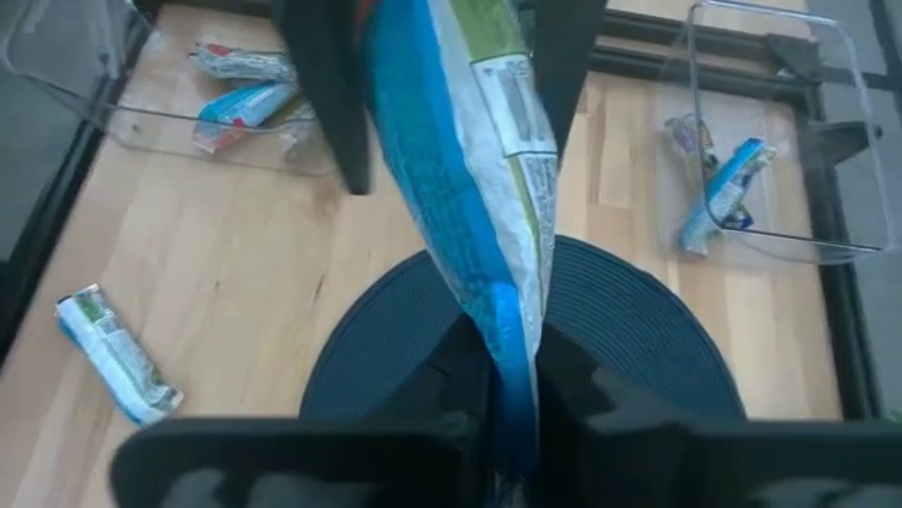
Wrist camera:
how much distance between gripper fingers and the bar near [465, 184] Roughly 1.5 in.
